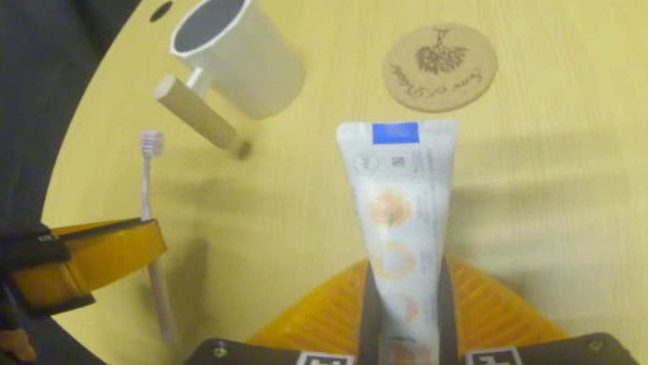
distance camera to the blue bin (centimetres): No blue bin in this image.
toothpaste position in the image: (399, 215)
